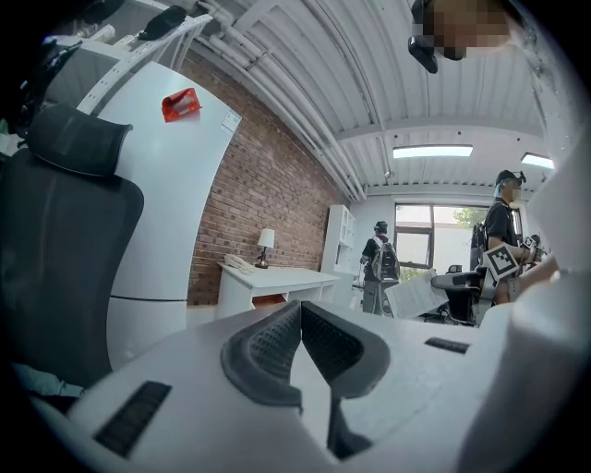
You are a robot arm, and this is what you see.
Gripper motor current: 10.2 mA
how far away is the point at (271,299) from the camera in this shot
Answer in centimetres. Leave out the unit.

99

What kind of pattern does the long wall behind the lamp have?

Reddish-brown brick pattern

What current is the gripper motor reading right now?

10.2 mA

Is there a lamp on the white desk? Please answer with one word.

Yes

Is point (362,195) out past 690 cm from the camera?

no

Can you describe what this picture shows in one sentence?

A fisheye view past a gripper's black fingers shows a bright room with a brick wall, a white desk with a lamp, a tall white fridge-like cabinet, a black chair and several people.

